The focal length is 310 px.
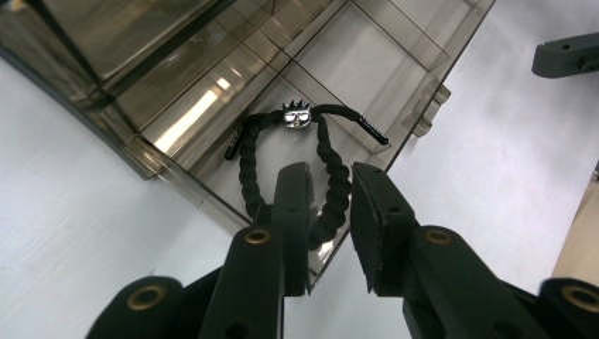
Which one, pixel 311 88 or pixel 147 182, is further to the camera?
pixel 311 88

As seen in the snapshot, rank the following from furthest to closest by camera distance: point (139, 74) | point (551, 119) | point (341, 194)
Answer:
point (551, 119) → point (341, 194) → point (139, 74)

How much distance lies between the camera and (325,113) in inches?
6.05

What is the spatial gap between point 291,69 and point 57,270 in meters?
0.140

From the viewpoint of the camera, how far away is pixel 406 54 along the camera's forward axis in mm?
190

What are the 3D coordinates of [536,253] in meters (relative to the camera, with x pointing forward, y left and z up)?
(0.183, -0.144, -0.051)

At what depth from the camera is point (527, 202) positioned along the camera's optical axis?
0.190 meters

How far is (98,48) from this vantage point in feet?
0.202

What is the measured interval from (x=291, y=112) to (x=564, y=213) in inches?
7.50

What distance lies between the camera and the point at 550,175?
0.200m

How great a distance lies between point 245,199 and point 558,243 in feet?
0.649

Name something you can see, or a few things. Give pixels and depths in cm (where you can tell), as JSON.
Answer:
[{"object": "braided black bracelet", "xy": [332, 184]}, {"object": "metal charm", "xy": [297, 115], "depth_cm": 14.8}]

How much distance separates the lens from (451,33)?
205 mm

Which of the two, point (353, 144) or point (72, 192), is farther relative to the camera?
point (353, 144)

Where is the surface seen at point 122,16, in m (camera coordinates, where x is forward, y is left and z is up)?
(0.061, 0.036, 0.031)

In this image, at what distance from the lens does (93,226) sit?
127 mm

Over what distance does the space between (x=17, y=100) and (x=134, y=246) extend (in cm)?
8.0

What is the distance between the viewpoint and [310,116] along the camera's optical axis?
151mm
